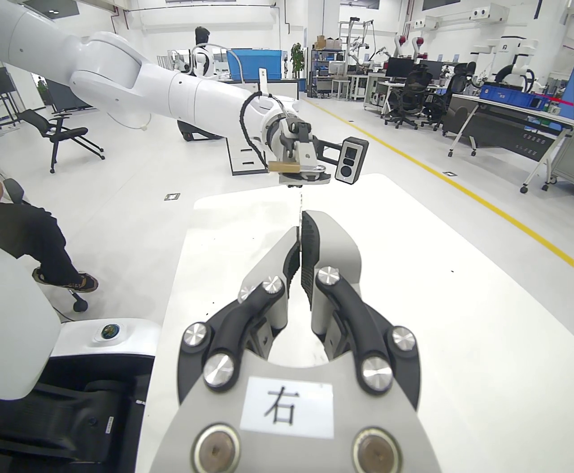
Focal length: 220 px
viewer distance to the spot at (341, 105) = 5511 millimetres
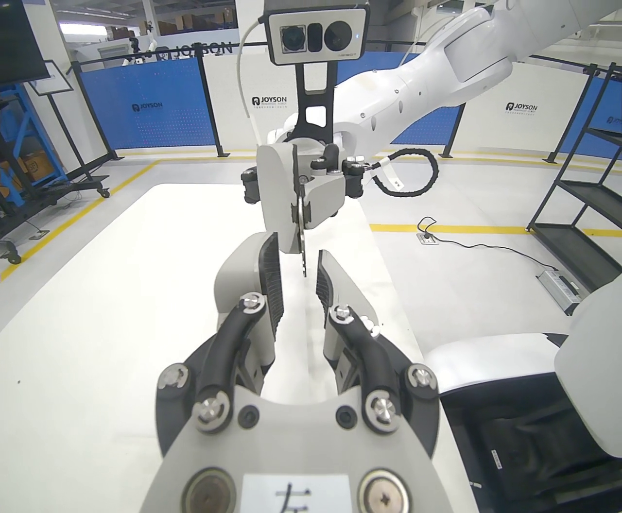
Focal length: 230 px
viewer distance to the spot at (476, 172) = 2576 millimetres
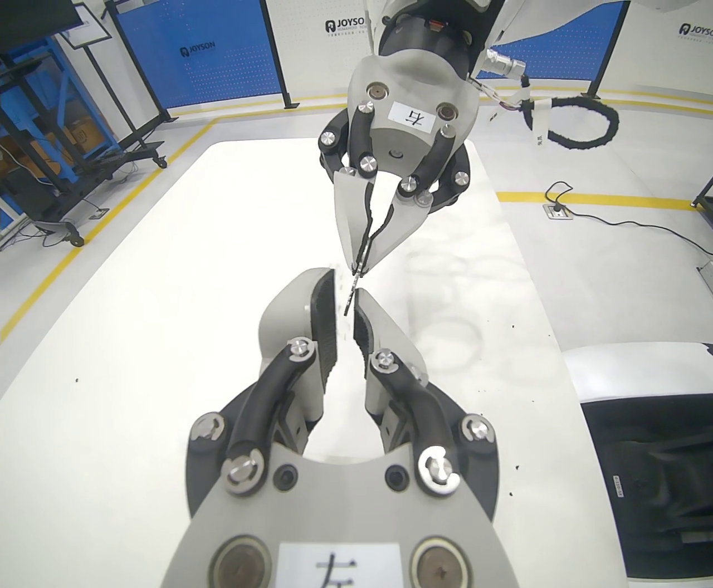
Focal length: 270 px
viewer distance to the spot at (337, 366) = 259 millimetres
